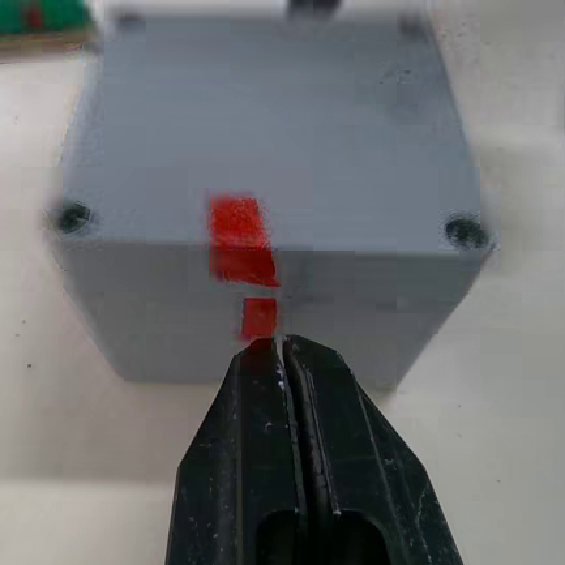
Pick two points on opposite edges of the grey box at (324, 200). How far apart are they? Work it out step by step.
True span ≈ 6.8 cm
Endpoints: (64, 200), (479, 200)
Span in pixels = 479 - 64 = 415 px
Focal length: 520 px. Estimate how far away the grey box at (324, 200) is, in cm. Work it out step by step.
Distance = focal length × true span / span in pixels = 520 × 6.8 / 415 = 8.5 cm
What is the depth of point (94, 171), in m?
0.087
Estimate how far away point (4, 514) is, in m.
0.112
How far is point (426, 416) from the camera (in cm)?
12.2
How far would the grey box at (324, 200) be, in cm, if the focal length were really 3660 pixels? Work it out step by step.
Distance = focal length × true span / span in pixels = 3660 × 6.8 / 415 = 60.0 cm
